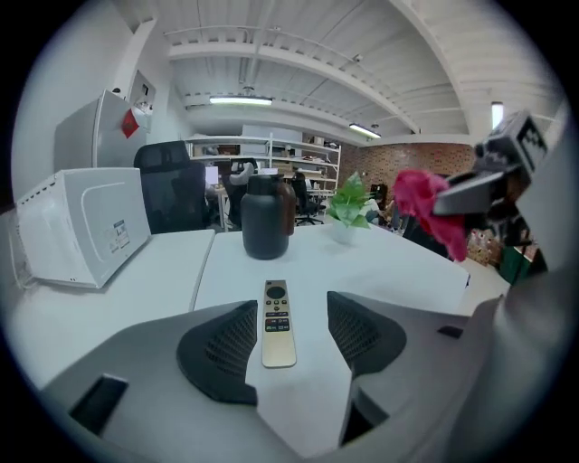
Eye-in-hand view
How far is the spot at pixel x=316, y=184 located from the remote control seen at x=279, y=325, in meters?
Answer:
Roughly 3.733 meters
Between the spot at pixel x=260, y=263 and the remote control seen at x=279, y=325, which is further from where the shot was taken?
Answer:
The spot at pixel x=260, y=263
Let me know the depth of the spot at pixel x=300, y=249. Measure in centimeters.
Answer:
Roughly 43.8 centimeters
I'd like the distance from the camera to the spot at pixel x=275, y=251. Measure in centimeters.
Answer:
Roughly 36.2 centimeters
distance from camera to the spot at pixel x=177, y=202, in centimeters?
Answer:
Roughly 68.1 centimeters
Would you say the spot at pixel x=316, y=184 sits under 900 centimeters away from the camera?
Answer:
Yes
